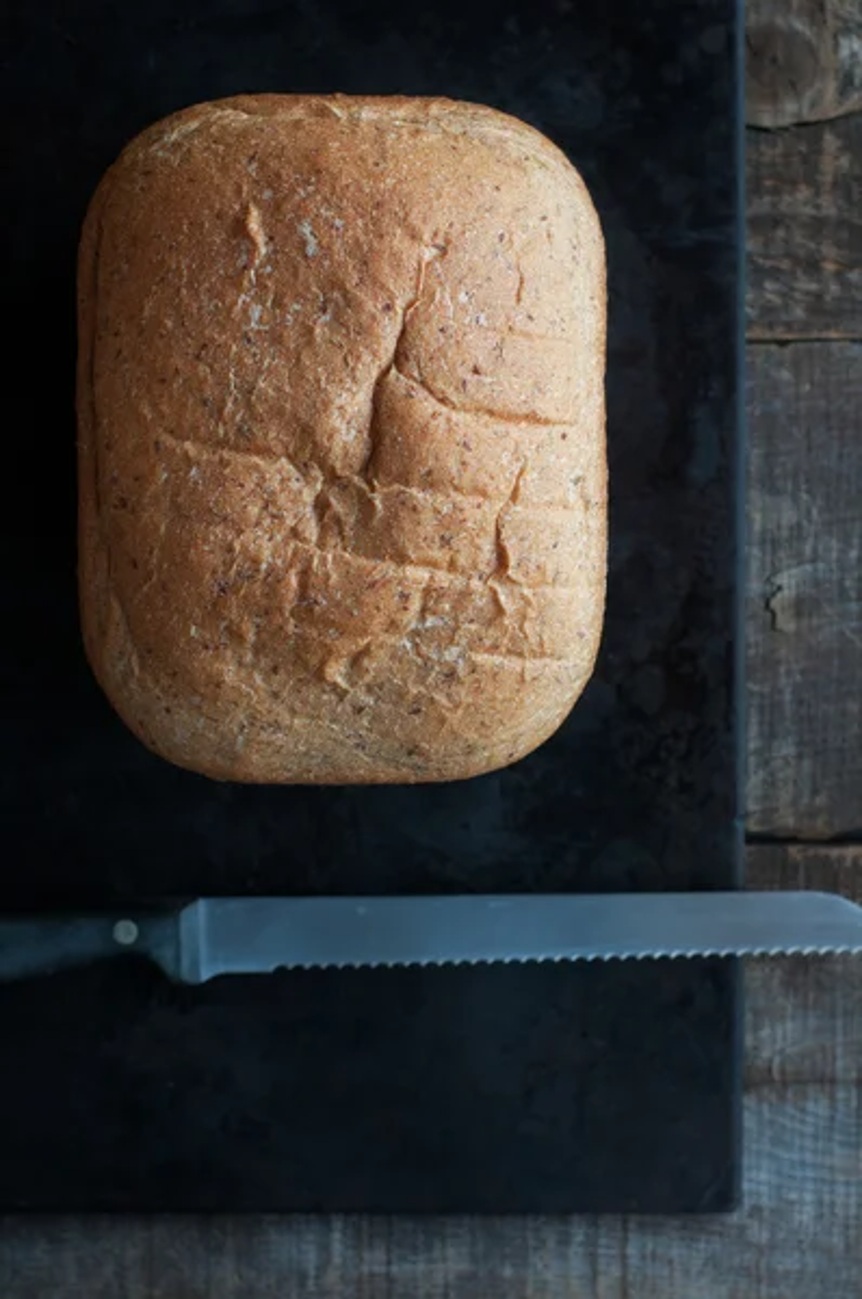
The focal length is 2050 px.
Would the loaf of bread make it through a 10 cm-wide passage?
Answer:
no
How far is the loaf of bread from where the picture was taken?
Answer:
Approximately 53.5 cm.
